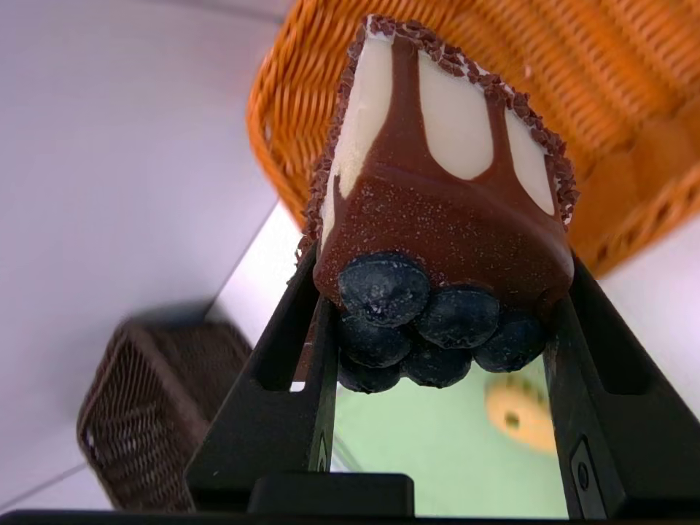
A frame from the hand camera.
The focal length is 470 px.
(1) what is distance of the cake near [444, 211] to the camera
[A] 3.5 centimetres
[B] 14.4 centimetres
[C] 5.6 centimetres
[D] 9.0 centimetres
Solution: D
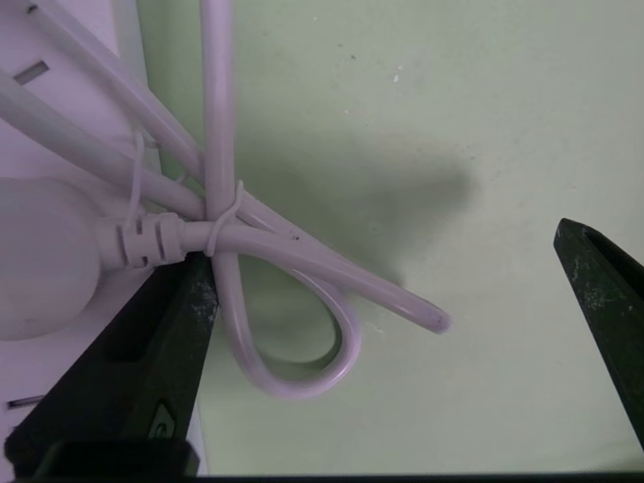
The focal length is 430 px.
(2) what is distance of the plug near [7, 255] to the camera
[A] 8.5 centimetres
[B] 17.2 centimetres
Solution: A
